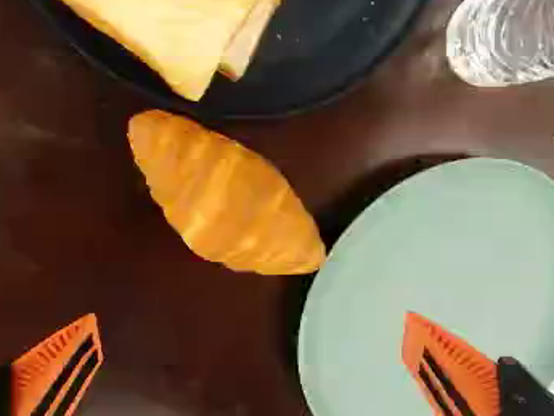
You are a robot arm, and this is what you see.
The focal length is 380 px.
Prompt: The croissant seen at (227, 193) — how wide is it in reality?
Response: 64 mm

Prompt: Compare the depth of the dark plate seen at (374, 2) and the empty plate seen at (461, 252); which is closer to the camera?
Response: The dark plate

